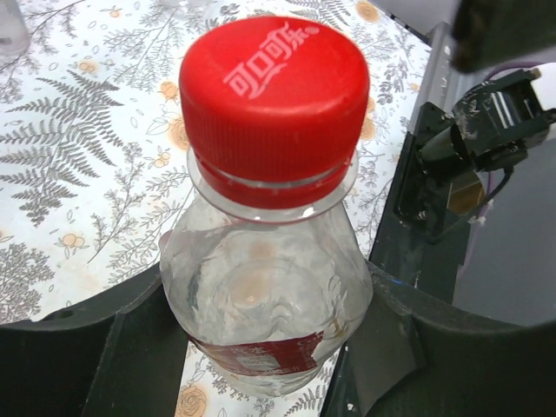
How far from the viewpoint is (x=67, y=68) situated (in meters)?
0.33

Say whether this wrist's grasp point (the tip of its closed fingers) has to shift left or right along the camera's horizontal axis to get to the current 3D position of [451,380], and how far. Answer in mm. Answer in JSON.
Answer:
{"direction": "right", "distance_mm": 31}

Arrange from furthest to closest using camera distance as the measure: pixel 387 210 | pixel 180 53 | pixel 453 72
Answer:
pixel 453 72
pixel 387 210
pixel 180 53

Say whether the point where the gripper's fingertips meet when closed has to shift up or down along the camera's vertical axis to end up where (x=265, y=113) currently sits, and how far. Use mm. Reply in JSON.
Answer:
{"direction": "up", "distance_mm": 31}

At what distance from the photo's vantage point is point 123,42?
361mm

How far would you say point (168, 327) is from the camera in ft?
0.35

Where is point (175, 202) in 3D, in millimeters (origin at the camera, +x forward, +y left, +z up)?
(327, 91, 8)

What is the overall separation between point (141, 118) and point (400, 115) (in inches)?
13.45

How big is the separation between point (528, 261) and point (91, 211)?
1.819ft

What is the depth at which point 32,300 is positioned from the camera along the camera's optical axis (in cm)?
26.4

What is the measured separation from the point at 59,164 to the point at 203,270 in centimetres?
28.5

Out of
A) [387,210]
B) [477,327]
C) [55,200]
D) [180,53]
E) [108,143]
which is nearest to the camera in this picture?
[477,327]

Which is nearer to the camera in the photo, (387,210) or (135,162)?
(135,162)

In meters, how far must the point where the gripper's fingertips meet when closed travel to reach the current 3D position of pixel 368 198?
0.29

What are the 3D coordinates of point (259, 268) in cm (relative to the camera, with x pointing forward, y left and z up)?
(7.6, 0.3, -1.2)

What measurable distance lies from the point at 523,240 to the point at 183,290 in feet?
1.81

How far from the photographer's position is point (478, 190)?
479mm

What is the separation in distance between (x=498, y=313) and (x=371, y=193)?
224mm

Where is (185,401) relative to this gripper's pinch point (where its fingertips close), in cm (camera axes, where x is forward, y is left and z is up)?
(12.8, 6.9, -13.8)

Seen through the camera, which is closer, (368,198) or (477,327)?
(477,327)

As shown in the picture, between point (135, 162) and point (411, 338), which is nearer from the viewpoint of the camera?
point (411, 338)

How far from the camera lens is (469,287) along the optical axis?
1.382ft

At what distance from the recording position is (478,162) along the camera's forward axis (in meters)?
0.37

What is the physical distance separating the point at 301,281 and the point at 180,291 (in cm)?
3.5

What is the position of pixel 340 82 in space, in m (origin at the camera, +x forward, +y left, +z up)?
(0.047, -0.010, 0.018)

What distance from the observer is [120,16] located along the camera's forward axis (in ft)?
1.21

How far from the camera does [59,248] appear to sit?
0.28 meters
